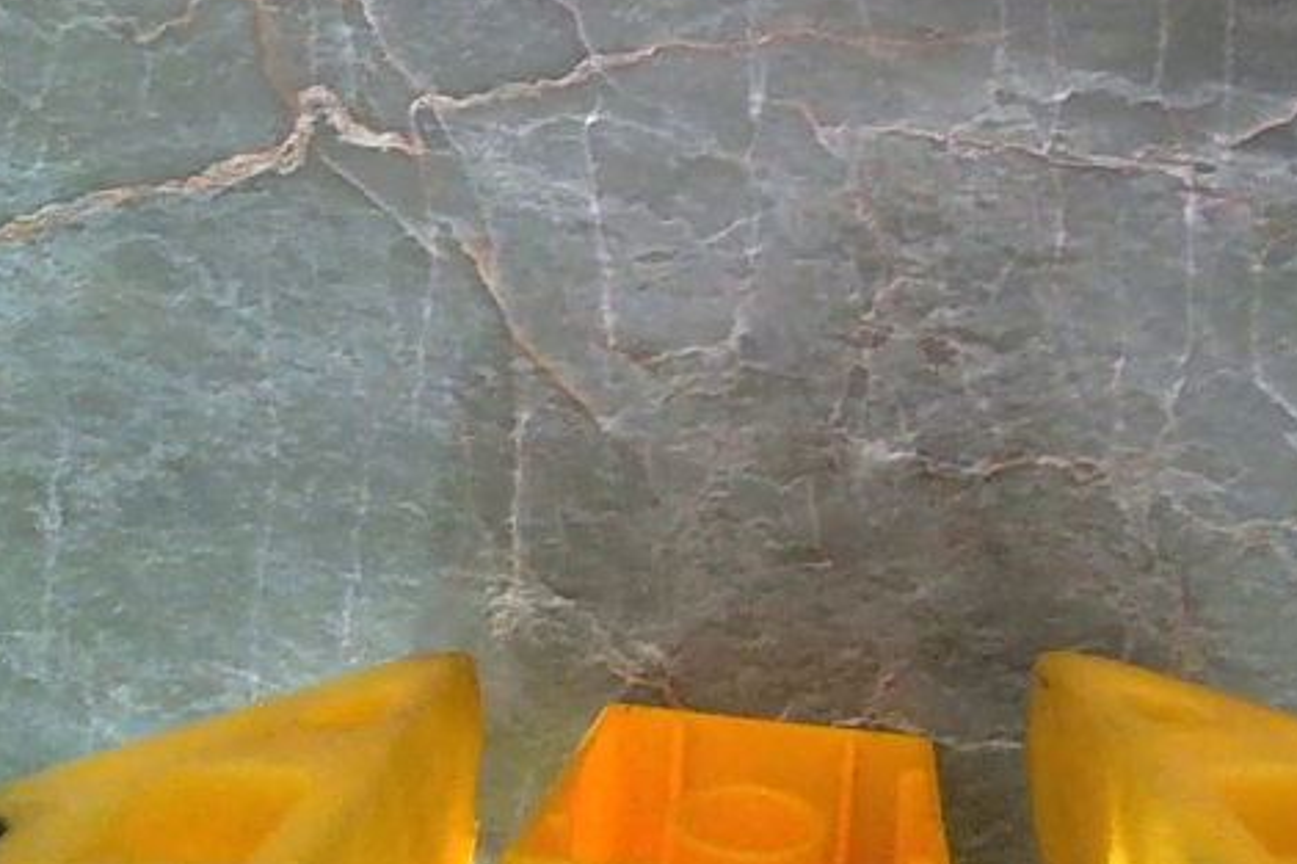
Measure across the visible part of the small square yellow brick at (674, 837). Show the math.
Real size ≈ 3.2 cm
Edges: (517, 837), (945, 837)
Size in the image = 945 − 517 = 428 px
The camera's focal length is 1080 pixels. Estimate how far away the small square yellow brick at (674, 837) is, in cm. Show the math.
Depth = focal length × real size ÷ size in the image = 1080 × 3.2 ÷ 428 = 8.1 cm
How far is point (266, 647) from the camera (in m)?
0.110
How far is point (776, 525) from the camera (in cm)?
10.4
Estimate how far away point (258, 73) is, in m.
0.112
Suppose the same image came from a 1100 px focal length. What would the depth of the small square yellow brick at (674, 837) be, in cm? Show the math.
Depth = focal length × real size ÷ size in the image = 1100 × 3.2 ÷ 428 = 8.2 cm
